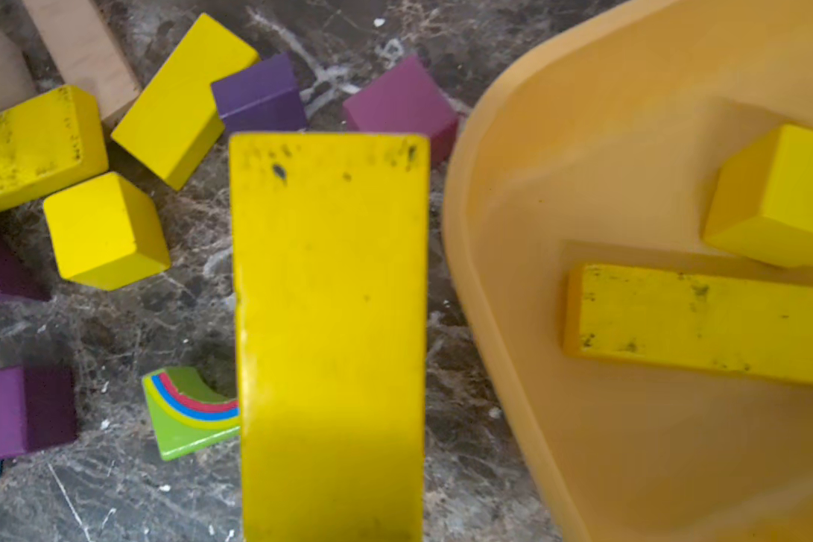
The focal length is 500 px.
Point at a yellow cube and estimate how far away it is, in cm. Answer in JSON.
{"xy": [109, 246], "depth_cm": 17.9}
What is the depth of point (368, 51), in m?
0.21
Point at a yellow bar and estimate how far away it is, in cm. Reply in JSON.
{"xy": [329, 194], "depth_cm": 7.3}
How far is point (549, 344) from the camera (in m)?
0.18
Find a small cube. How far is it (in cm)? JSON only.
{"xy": [795, 187], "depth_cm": 15.6}
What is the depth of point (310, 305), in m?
0.08
